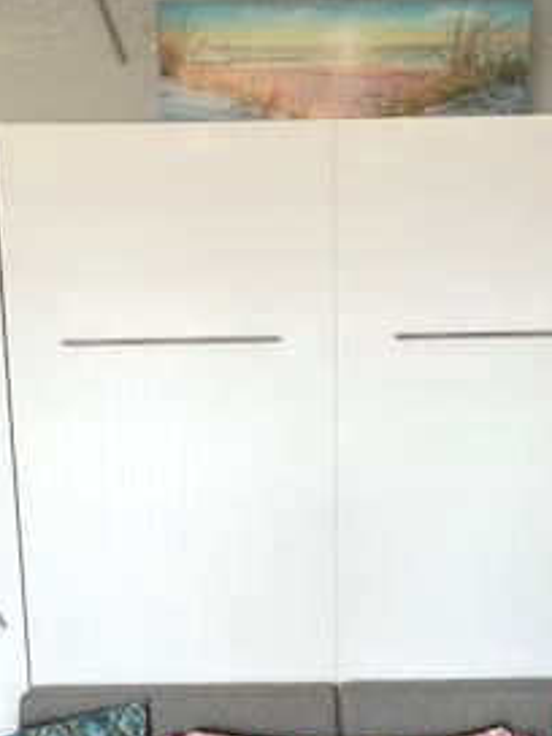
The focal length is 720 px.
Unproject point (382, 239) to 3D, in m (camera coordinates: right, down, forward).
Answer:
(0.27, -0.29, 1.93)

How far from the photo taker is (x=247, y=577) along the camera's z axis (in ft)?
6.01

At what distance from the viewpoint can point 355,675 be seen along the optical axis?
1.80m

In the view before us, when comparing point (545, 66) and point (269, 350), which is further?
point (545, 66)

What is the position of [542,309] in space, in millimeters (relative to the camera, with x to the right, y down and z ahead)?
(673, -119, 1913)

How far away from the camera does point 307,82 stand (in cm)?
217

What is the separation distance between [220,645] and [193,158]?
1.24m

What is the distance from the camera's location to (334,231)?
194 cm

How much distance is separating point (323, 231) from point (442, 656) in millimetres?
1143

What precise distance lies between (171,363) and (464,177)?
859 mm

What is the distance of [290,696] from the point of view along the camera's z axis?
5.57 ft

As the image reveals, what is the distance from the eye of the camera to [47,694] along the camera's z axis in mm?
1712

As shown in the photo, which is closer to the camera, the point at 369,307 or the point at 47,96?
the point at 369,307

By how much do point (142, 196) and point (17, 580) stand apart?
103cm

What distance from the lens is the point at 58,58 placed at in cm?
246

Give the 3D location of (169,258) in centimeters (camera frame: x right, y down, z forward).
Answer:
(-27, -24, 193)

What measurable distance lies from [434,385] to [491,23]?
38.7 inches

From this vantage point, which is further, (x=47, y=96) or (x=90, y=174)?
(x=47, y=96)

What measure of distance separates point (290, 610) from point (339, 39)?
152 cm

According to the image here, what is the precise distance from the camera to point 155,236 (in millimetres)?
1935

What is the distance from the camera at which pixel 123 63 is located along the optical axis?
2458 millimetres
